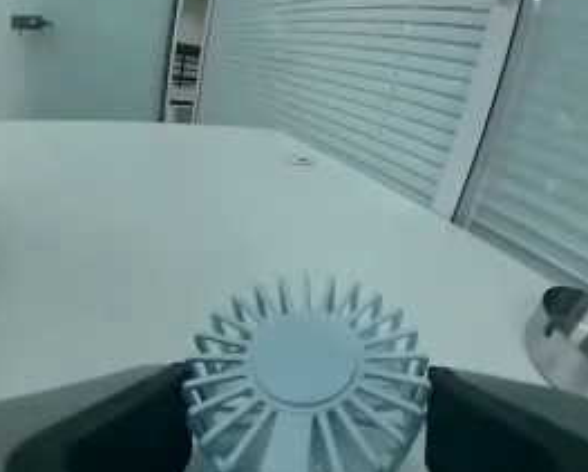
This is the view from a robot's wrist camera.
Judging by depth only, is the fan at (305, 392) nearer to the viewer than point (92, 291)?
yes

